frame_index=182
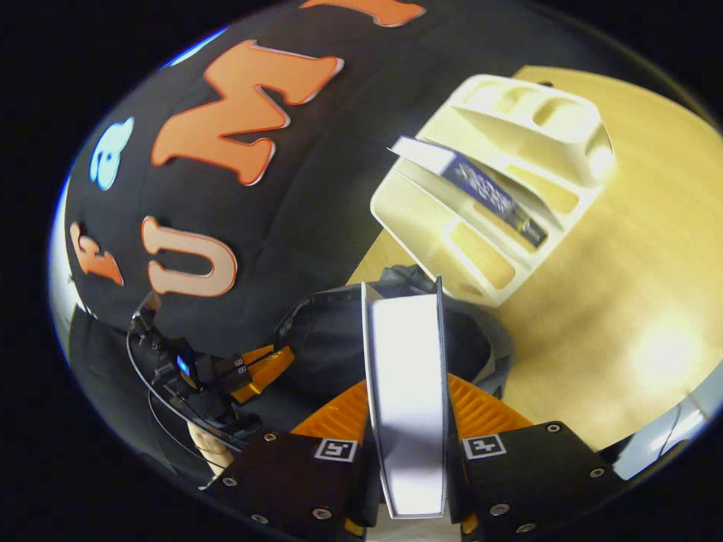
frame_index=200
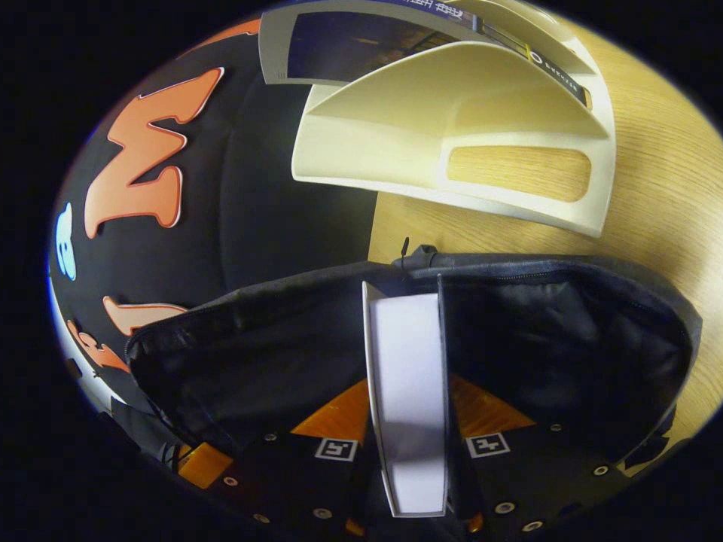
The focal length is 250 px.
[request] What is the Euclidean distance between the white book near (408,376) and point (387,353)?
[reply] 16 millimeters
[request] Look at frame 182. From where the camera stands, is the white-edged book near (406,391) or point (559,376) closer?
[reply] The white-edged book near (406,391)
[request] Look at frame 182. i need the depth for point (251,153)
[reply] 398 millimeters
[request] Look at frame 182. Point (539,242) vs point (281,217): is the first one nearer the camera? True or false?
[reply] True
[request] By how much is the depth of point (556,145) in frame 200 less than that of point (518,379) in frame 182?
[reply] 169 millimeters
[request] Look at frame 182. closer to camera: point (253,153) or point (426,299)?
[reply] Point (426,299)
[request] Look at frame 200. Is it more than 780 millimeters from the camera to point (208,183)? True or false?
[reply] False
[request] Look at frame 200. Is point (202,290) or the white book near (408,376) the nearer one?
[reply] The white book near (408,376)
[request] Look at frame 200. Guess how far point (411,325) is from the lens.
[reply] 108 millimeters
